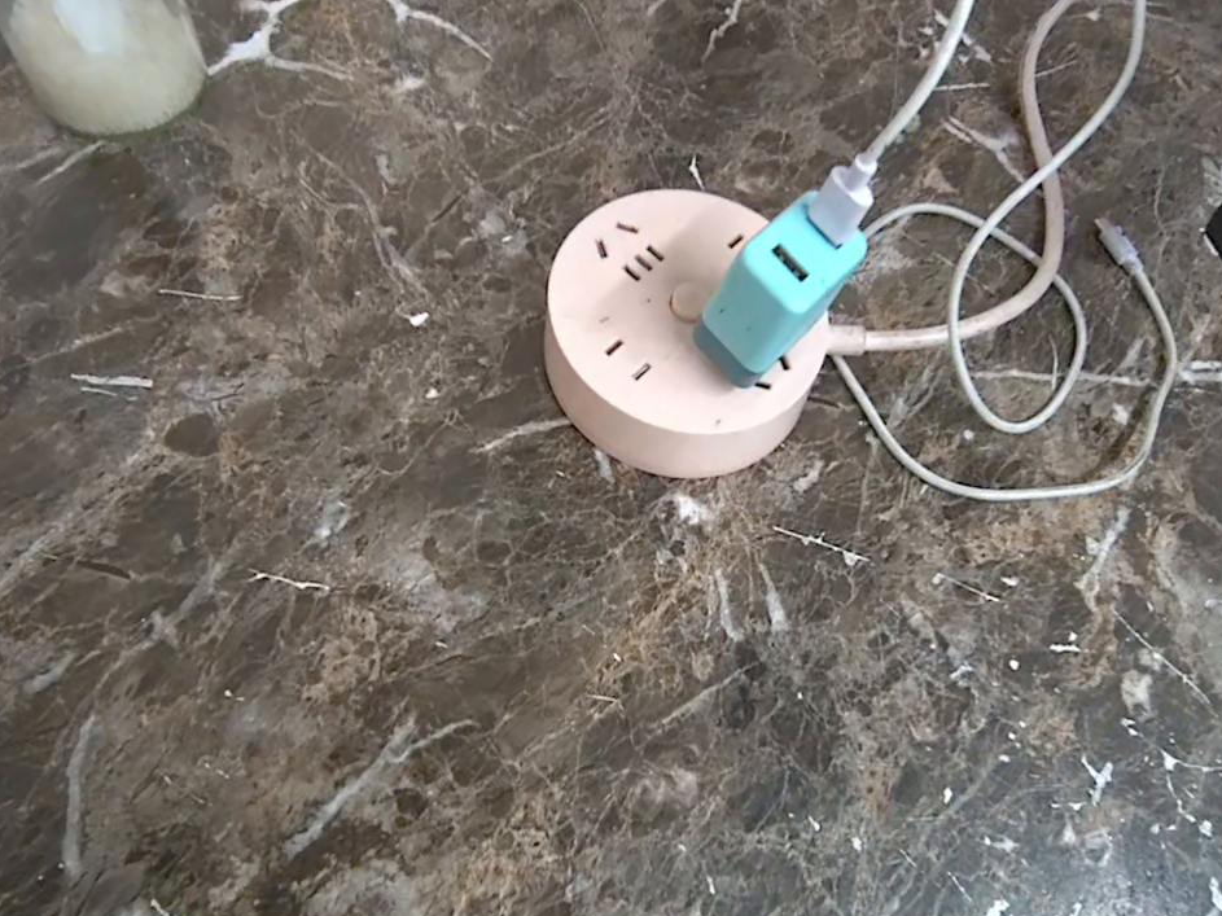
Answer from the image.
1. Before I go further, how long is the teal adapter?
I'd guess 51 mm.
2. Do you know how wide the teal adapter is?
That'd be about 29 mm.
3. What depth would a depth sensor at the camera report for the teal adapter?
The depth is 251 mm.
